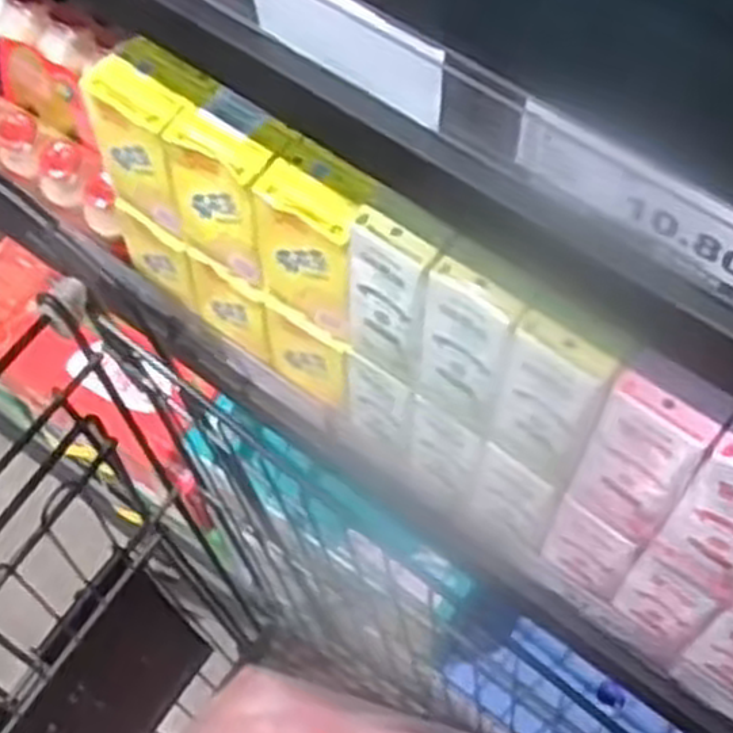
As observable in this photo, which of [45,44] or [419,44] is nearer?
[419,44]

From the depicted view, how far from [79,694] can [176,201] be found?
1.182 ft

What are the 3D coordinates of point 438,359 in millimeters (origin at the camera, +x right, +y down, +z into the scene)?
(38, -3, 553)

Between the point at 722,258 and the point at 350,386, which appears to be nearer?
the point at 722,258

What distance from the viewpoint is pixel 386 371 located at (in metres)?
0.60

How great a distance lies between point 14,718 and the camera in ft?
2.24

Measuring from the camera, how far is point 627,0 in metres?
0.46

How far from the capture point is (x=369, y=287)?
0.55 m

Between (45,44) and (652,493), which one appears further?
(45,44)

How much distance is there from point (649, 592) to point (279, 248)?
0.941 ft

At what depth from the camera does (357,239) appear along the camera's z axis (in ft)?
1.74

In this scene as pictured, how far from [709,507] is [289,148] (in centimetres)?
28.6

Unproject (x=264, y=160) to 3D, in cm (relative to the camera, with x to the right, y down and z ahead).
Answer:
(-5.6, -11.3, 57.5)

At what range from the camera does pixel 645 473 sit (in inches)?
19.65

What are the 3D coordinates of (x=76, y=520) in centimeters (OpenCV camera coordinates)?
(-20.0, 10.6, 70.3)

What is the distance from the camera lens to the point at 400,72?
403mm

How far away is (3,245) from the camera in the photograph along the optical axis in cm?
109.1

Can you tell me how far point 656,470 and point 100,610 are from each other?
0.41m

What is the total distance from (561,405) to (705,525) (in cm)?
8.8

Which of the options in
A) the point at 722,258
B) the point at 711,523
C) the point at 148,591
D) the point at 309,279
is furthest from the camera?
the point at 148,591

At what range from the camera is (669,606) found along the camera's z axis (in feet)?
1.93

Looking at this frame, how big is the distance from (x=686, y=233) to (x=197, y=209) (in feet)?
1.12

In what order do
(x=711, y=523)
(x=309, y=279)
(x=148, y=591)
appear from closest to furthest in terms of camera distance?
(x=711, y=523) < (x=309, y=279) < (x=148, y=591)
